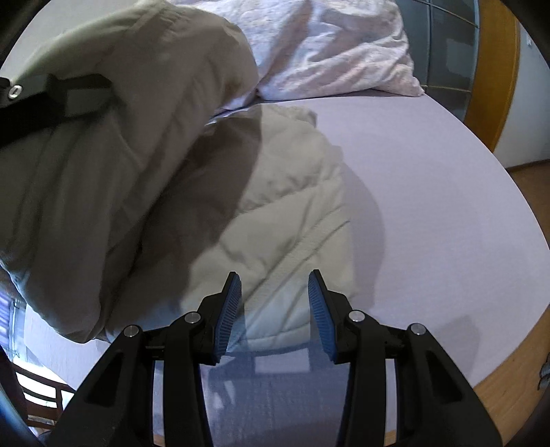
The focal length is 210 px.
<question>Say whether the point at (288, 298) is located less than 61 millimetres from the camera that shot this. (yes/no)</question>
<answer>No</answer>
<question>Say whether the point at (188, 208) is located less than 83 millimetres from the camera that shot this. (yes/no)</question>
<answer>No</answer>
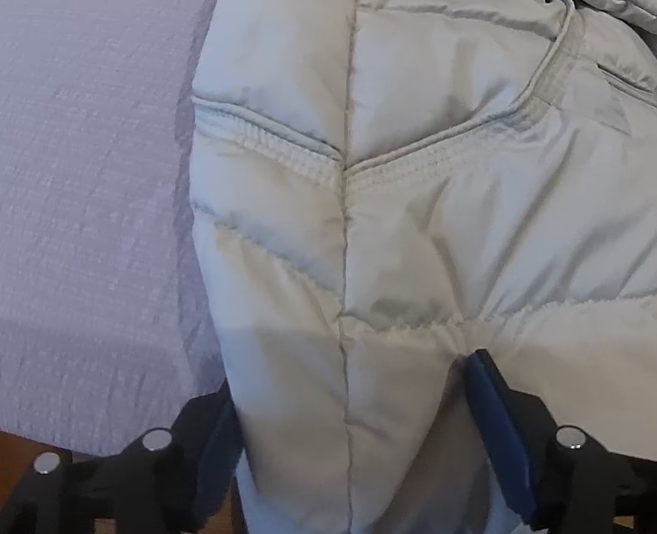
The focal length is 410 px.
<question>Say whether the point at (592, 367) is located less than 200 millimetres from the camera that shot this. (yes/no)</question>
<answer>Yes</answer>
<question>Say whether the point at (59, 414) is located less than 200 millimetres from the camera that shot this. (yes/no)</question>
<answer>Yes</answer>
